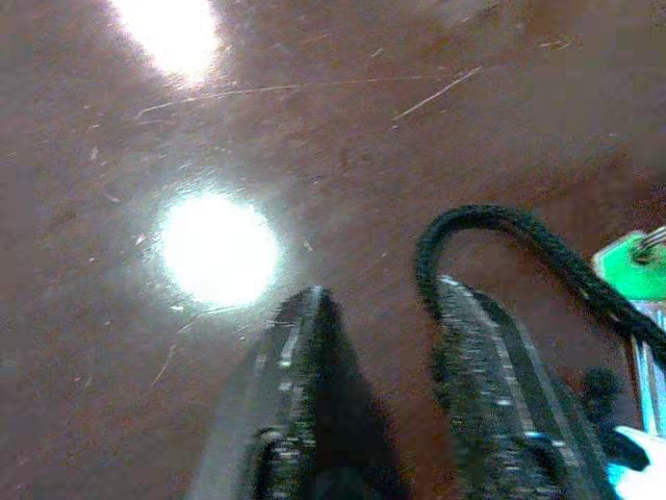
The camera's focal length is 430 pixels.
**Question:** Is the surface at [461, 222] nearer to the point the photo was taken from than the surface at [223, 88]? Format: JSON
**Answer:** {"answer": true}

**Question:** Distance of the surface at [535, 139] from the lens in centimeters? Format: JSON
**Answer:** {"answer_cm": 13.7}

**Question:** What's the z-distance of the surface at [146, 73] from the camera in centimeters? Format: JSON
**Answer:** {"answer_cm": 15.7}

